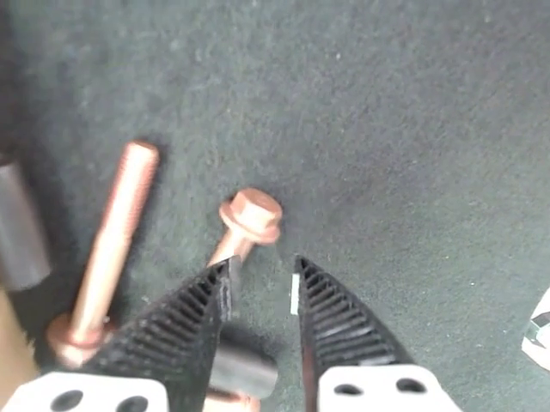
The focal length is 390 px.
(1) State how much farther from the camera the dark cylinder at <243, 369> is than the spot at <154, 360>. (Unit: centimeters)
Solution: 8.6 centimeters
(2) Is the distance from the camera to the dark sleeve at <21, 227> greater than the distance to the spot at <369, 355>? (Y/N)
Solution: Y
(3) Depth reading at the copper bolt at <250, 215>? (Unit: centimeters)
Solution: 13.2 centimeters
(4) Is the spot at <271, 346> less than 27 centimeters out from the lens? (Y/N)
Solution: Y
